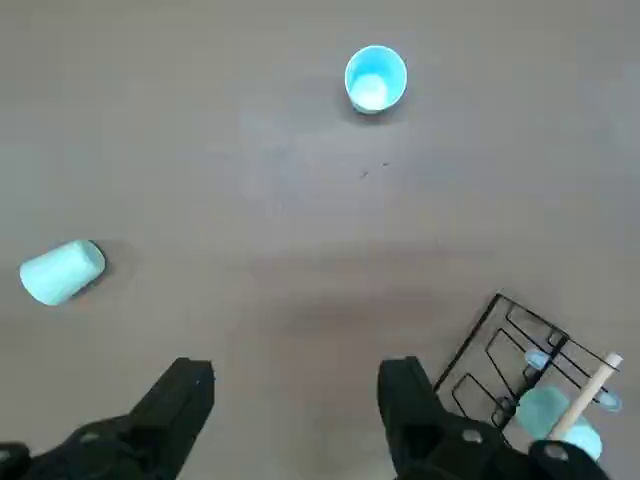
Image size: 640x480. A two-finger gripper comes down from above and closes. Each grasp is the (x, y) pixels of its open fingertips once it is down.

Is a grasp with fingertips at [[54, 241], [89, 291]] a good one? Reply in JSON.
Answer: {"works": true}

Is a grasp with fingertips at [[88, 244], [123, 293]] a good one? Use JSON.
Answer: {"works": false, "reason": "finger_hits_object"}

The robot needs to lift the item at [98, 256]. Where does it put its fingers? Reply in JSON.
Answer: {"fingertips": [[52, 243], [86, 294]]}

